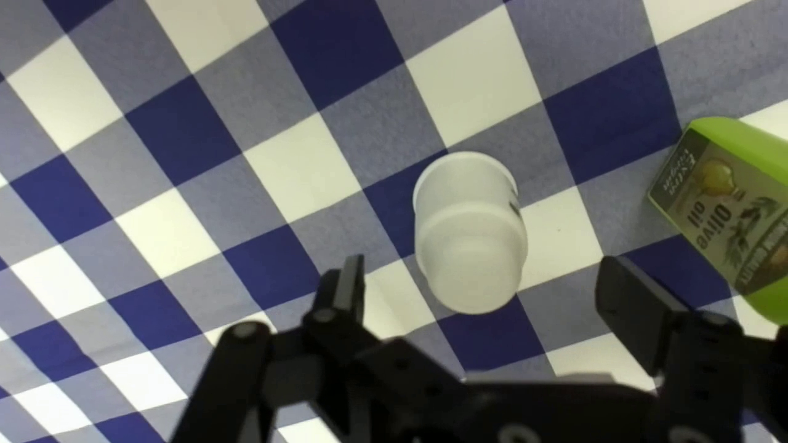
how far the green bottle at column 736, row 211 from the white cylinder at column 470, row 247 Approximately 7.9cm.
I'm wondering whether the white cylinder is less wide than 6cm. Answer yes or no. yes
